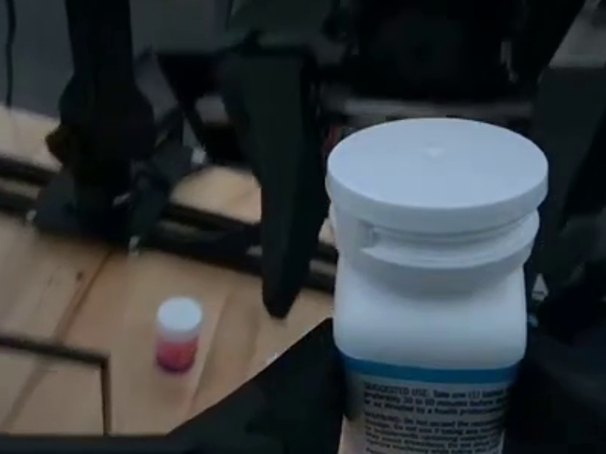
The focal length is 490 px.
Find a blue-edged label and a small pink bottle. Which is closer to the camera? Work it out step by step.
Blue-edged label: pixel (426, 413), depth ≈ 9.0 cm
Small pink bottle: pixel (179, 310), depth ≈ 44.3 cm
Comparison: 9.0 < 44.3
Closer: blue-edged label
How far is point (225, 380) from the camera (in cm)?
49.3
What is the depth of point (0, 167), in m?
0.58
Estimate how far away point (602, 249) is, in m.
0.61
